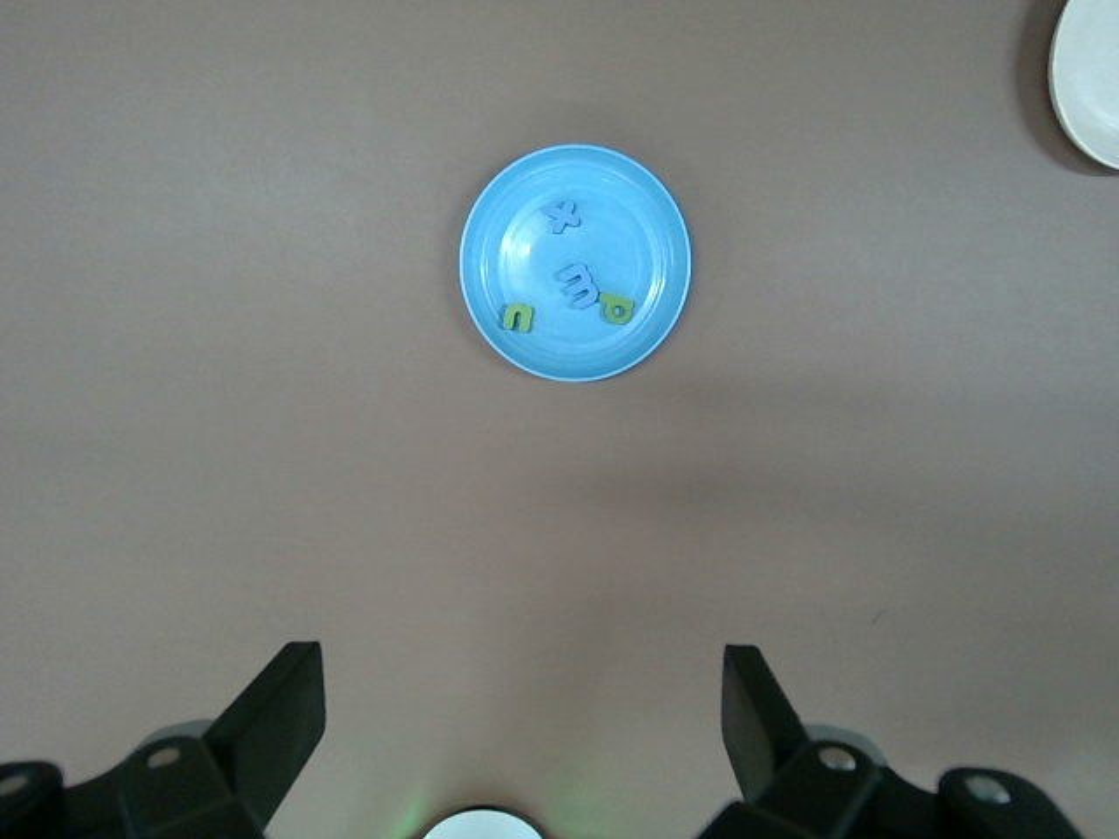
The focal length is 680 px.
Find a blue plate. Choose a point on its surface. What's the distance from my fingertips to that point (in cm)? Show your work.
Where the fingertips would meet: at (522, 683), depth ≈ 16.4 cm
Blue plate: at (514, 228), depth ≈ 59.0 cm
Ahead = object depth - fingertip depth = 59.0 - 16.4 = 42.6 cm
Right of the fingertips ≈ -3.3 cm
Down from the fingertips ≈ -23.6 cm
Straight-line distance = sqrt(ahead^2 + right^2 + down^2) = sqrt(42.6^2 + (-3.3)^2 + (-23.6)^2) = 48.8 cm
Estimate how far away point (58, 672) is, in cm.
66.1
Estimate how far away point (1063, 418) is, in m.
0.662
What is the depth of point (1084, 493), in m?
0.679
